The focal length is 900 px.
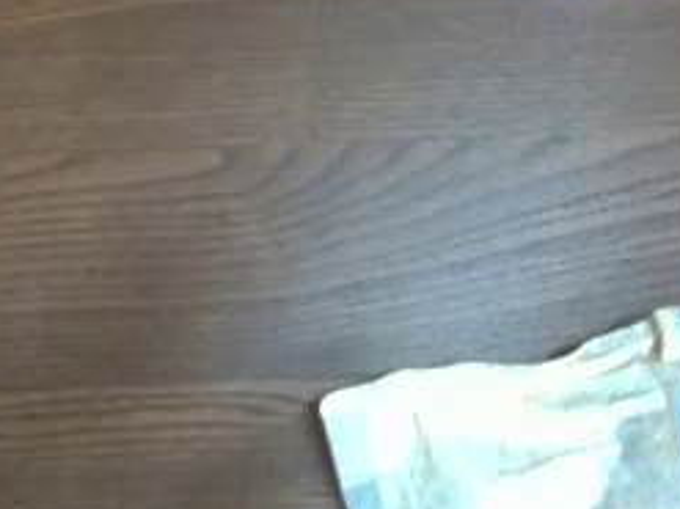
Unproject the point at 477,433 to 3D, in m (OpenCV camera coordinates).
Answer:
(0.065, 0.084, 0.443)

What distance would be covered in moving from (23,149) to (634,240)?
0.33 m

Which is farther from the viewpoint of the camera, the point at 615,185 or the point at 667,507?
the point at 615,185

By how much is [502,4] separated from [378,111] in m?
0.10

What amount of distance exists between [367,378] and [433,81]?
0.17 metres

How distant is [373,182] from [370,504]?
0.533 ft

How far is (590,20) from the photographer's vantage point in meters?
0.50

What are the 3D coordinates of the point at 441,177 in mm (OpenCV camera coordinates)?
(54, -42, 485)

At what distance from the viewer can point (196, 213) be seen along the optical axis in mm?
476

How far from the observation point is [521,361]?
0.47 meters

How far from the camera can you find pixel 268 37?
49.1 cm

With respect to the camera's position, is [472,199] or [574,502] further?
[472,199]

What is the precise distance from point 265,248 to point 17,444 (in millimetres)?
160

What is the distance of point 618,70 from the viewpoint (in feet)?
1.63

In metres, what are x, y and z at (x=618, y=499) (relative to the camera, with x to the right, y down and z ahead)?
(0.128, 0.112, 0.435)

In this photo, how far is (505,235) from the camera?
0.48 metres

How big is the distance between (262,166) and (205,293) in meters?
0.07

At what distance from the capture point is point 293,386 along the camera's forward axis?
0.47m

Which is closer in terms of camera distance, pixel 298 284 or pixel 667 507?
pixel 667 507

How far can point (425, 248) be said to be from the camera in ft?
1.57

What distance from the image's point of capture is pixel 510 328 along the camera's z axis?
0.47 metres
